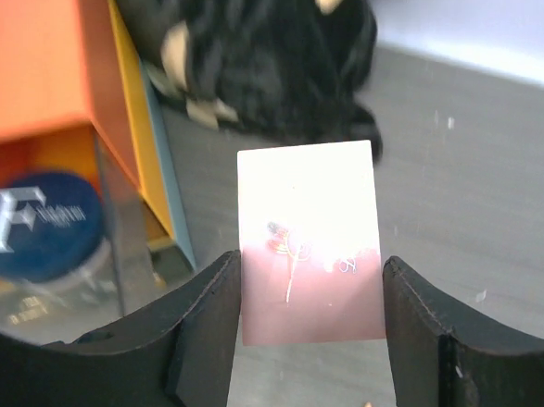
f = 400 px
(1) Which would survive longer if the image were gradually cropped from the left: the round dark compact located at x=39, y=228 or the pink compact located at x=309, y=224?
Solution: the pink compact
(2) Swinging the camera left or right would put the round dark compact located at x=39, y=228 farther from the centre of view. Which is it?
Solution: right
